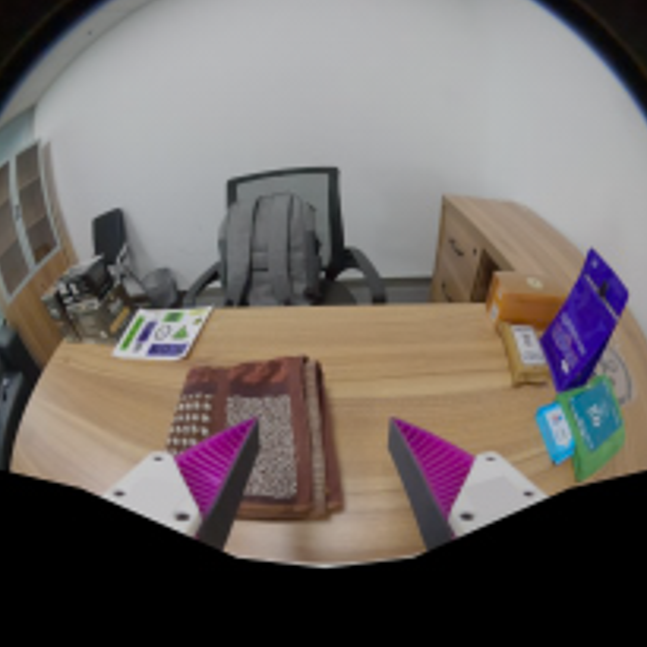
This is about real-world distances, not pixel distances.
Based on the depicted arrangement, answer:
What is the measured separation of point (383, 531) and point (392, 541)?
0.051ft

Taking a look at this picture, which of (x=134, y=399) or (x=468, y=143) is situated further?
(x=468, y=143)

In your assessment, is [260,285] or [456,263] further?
[456,263]

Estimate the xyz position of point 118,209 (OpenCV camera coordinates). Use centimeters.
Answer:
(-135.6, -73.8, 131.3)

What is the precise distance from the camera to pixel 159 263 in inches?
65.18

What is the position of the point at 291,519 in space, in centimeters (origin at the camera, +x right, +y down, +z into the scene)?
(-3.2, 20.0, 22.7)

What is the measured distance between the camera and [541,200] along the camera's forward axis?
32.85 inches

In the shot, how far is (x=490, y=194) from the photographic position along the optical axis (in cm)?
125.7

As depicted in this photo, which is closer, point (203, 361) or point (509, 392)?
point (509, 392)

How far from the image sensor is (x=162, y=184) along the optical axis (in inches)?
51.20

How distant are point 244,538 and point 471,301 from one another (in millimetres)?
926

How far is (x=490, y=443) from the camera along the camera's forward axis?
0.262 meters

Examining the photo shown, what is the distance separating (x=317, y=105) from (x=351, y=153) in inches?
12.73

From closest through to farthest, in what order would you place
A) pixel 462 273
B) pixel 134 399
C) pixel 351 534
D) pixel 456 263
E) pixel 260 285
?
1. pixel 351 534
2. pixel 134 399
3. pixel 260 285
4. pixel 462 273
5. pixel 456 263

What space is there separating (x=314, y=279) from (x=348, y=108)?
0.964 m

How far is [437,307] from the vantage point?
456 millimetres

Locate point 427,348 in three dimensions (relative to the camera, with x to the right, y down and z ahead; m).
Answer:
(0.154, 0.038, 0.388)

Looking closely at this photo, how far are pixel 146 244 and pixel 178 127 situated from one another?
2.732 feet

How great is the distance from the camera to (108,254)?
4.703ft

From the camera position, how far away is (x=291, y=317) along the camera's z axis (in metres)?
0.463

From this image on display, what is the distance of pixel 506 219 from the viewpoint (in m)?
0.793

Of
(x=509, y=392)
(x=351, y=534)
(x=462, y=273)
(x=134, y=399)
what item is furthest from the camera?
(x=462, y=273)

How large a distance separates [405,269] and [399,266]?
4.8 centimetres
